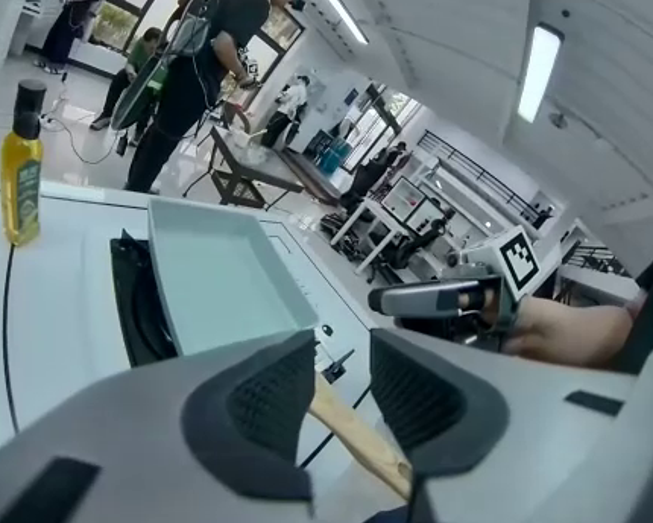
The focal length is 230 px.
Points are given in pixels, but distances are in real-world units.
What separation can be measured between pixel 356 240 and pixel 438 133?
3072 mm

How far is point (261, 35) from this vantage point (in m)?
2.793

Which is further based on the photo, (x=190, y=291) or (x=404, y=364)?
(x=190, y=291)

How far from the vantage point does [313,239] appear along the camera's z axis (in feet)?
8.610

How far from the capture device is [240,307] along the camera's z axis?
10.32 inches

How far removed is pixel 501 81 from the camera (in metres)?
1.640

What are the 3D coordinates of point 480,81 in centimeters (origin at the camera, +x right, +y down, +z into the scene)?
(191.5, -216.5, 193.0)

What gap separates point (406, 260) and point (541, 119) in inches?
94.52

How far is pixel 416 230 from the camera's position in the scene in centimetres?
260.7

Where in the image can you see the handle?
(362, 443)

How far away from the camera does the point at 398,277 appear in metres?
3.182

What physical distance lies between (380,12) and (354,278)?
11.260ft

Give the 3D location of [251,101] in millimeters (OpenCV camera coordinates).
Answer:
(-1516, -3049, 3670)

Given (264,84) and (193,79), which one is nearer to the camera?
(193,79)

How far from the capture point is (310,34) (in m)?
2.908

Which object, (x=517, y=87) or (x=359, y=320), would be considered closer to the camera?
(x=359, y=320)

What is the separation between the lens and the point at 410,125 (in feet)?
13.137

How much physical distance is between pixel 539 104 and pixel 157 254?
2597 millimetres
